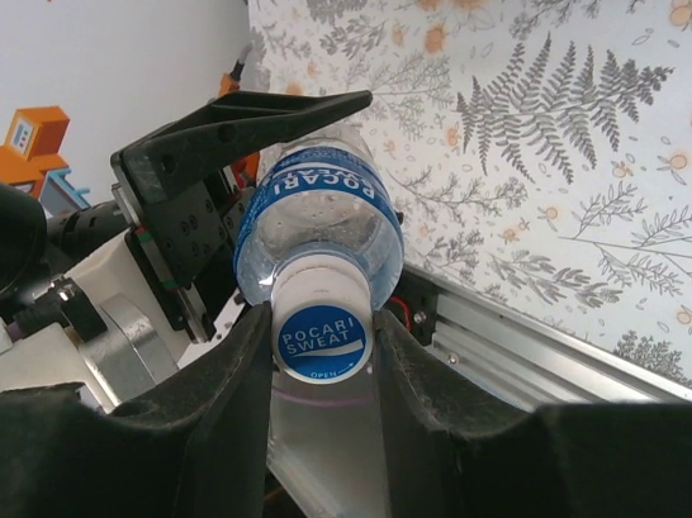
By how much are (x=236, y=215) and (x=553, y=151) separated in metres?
0.234

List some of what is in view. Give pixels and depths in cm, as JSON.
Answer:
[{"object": "white cap", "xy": [322, 333], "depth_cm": 13.7}, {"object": "bottle", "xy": [316, 200], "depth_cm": 17.0}, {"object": "metal rail", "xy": [531, 340], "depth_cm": 41.4}]

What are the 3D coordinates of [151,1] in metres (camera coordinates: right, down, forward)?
(-0.252, -0.333, 0.630)

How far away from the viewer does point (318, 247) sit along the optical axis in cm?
16.0

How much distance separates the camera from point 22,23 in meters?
0.553

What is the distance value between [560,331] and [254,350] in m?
0.340

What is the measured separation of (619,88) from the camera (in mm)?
311

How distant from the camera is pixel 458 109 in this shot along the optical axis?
414 millimetres

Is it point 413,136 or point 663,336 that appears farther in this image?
point 413,136

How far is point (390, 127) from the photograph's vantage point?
48.4 cm

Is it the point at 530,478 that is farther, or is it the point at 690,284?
the point at 690,284

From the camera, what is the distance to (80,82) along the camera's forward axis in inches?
23.84

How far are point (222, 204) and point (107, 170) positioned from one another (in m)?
0.485

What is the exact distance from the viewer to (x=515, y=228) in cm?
39.9

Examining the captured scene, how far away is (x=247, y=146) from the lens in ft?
0.712

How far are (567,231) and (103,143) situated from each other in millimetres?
569

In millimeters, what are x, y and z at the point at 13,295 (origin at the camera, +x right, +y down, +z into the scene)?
(-163, 18, 238)

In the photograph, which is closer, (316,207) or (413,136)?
(316,207)
